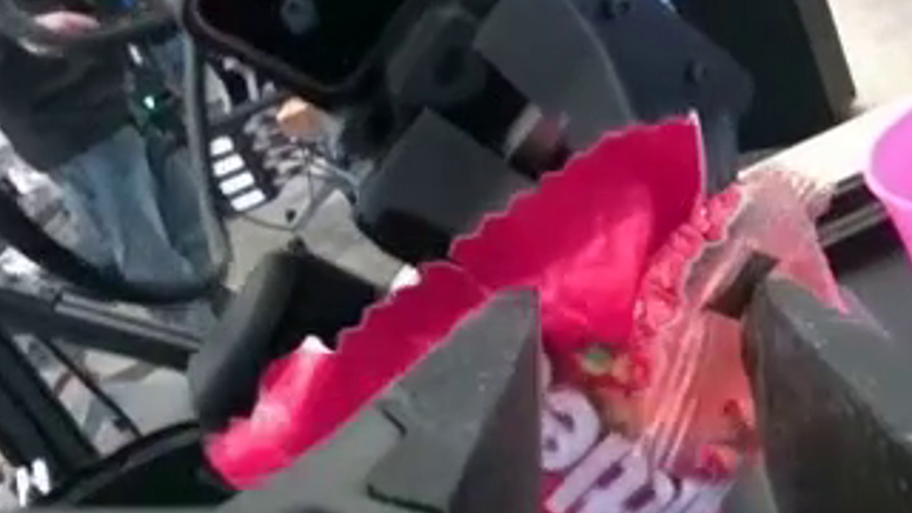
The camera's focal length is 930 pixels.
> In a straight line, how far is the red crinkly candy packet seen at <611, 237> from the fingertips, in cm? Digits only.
1.2
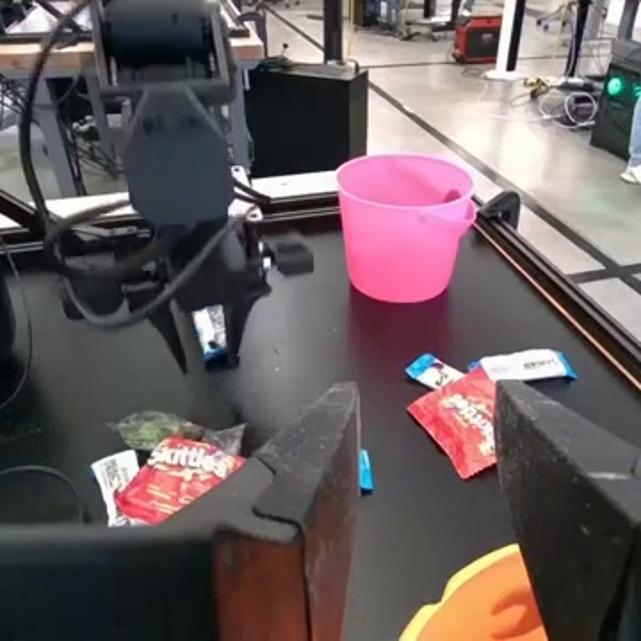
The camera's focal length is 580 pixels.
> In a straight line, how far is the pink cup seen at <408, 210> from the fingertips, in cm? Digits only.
44.0
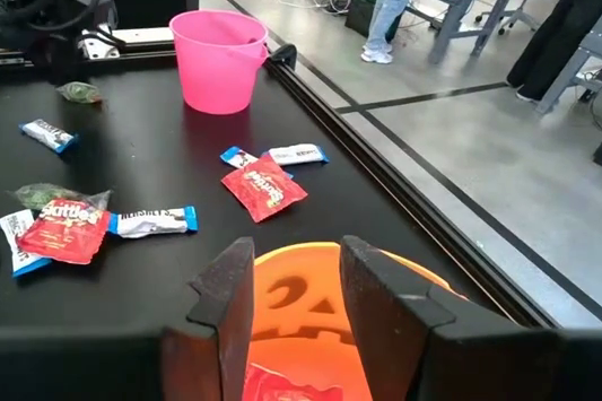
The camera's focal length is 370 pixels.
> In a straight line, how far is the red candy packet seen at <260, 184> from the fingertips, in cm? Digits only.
34.7
